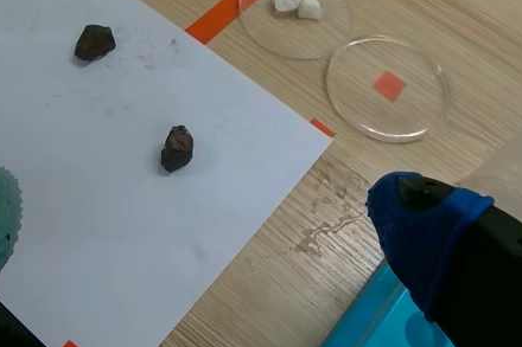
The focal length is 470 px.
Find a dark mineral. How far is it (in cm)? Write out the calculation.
Position in the image: (178, 146)
Edge pixels: (174, 169), (180, 126)
Apparent span = sqrt((180 - 174)^2 + (169 - 126)^2) = 43 px
True span ≈ 2.7 cm
Distance from the camera = focal length * true span / apparent span = 470 * 2.7 / 43 = 29.5 cm
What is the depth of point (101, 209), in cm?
27.9
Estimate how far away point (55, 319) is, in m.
0.25
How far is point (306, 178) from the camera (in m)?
0.30
